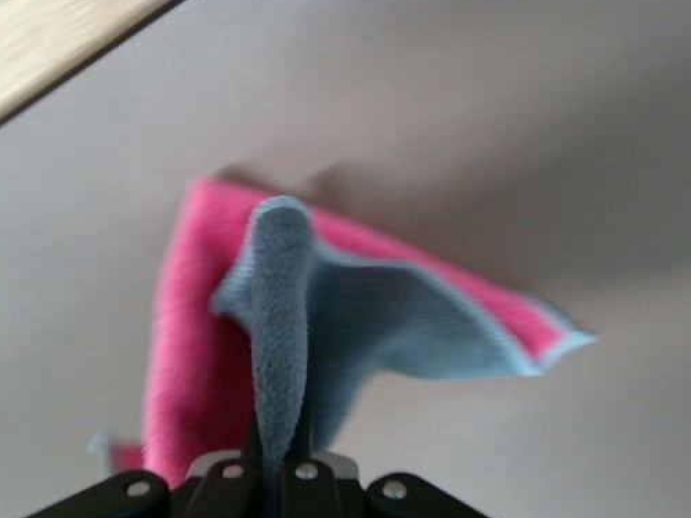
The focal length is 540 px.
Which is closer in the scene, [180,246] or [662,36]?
[662,36]

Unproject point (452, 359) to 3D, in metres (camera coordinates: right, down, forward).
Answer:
(0.044, 0.042, 0.226)

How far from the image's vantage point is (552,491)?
270mm

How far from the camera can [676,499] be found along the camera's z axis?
266 mm

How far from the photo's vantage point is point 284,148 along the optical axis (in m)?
0.201

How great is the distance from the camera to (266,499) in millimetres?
126

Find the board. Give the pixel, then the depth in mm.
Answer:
[55, 26], 173 mm

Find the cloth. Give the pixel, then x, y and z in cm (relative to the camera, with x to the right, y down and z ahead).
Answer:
(332, 317), at (-0.5, 2.0, 19.0)

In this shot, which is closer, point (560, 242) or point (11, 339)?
point (560, 242)

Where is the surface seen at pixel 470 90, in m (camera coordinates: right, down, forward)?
(0.044, -0.059, 0.187)

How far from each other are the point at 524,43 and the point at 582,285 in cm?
9.8

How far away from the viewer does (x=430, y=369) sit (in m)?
0.229

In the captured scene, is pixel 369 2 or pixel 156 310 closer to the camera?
pixel 369 2

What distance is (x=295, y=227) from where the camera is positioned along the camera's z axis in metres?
0.148

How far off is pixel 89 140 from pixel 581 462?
0.262m

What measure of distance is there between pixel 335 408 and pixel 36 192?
0.502 ft

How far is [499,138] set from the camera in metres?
0.194

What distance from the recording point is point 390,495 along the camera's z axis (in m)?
0.110

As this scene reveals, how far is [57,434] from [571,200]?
27.7cm
